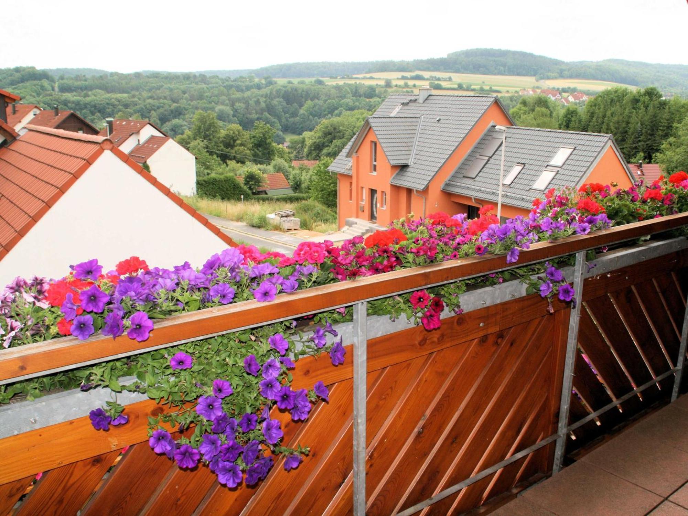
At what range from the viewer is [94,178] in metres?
5.62

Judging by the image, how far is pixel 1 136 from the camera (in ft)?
27.1

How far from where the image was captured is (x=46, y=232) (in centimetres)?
536

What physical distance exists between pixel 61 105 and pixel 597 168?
22.2 metres

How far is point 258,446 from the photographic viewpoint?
95 centimetres

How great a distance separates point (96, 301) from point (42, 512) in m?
0.33

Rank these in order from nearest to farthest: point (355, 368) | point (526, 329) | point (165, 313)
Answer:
point (165, 313), point (355, 368), point (526, 329)

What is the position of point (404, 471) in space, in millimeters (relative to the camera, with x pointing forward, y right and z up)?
(1236, 130, -461)

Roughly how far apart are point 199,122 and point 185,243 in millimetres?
31538

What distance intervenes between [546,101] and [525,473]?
1592 inches

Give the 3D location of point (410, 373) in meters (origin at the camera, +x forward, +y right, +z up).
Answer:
(1.18, 0.14, -0.24)

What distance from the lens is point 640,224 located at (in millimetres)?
1579

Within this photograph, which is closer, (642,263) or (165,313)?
(165,313)

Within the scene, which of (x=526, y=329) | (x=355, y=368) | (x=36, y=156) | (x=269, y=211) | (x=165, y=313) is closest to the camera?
(x=165, y=313)

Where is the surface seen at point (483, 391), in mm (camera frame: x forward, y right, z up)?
(1345, 329, -315)

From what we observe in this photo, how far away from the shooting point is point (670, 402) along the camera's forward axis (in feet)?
6.46

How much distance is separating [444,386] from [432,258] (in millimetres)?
302

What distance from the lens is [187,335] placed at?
0.83m

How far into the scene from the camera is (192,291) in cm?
93

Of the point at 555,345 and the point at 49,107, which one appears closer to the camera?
the point at 555,345

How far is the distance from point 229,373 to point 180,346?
0.31 ft

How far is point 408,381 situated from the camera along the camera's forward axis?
3.91 feet

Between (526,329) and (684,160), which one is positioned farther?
(684,160)
